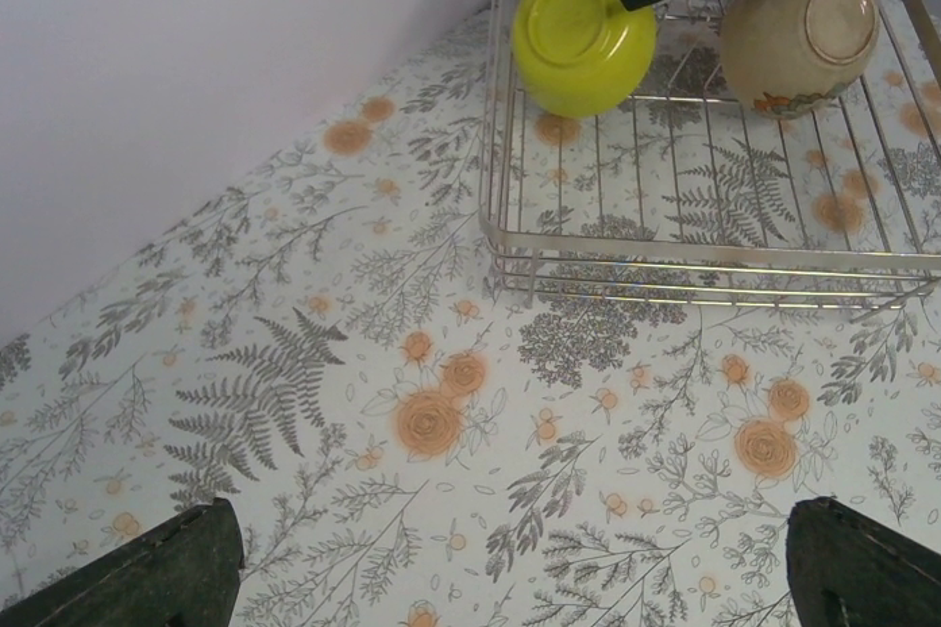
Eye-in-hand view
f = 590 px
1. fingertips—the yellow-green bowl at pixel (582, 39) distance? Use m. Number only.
0.404
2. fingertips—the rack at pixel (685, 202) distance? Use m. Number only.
0.424
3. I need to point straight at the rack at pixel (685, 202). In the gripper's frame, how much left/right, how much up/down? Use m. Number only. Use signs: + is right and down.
0.143, 0.039
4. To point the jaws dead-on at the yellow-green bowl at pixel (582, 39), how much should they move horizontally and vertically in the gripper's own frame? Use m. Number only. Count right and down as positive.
0.053, -0.079
